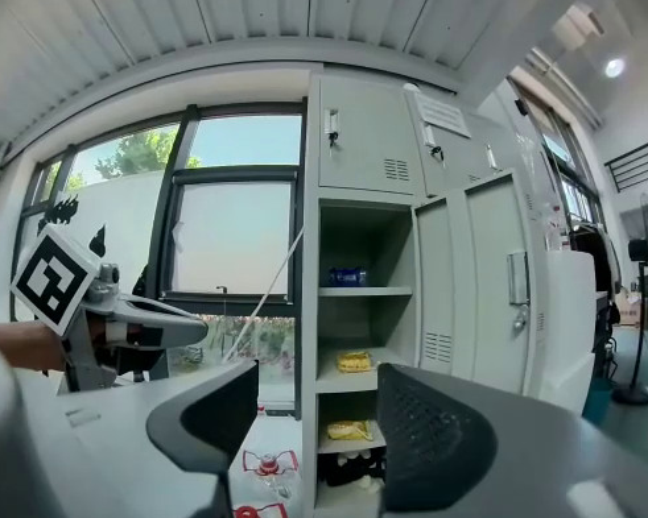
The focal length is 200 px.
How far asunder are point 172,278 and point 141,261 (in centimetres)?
27.6

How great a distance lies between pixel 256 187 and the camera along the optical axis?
120.9 cm

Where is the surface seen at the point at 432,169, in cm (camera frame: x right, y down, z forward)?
(30.2, -25.3, 49.7)

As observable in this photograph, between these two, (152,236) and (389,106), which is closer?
(389,106)

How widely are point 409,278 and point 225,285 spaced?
1009 mm

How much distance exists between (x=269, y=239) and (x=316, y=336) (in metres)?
0.867

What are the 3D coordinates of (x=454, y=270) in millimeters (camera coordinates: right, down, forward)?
(271, 23, 372)

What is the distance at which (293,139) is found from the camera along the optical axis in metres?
1.291

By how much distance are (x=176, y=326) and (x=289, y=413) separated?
3.884 feet

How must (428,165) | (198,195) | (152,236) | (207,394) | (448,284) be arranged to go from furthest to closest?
(198,195)
(152,236)
(428,165)
(448,284)
(207,394)

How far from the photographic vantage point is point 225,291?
109.3 cm

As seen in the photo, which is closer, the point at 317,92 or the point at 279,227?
the point at 317,92

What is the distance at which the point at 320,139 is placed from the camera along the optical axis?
48.3cm

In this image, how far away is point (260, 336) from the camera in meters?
1.102

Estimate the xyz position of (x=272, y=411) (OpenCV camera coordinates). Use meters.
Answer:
(-0.306, 0.913, 0.987)

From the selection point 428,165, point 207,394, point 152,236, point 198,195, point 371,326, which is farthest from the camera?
point 198,195

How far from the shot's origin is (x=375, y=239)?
0.814 meters

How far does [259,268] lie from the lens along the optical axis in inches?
44.68

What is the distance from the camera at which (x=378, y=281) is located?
2.492 feet

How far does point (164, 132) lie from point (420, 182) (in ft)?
6.251

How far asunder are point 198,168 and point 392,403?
1524mm

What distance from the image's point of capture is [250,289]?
1.111 metres

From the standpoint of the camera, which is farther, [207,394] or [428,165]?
[428,165]
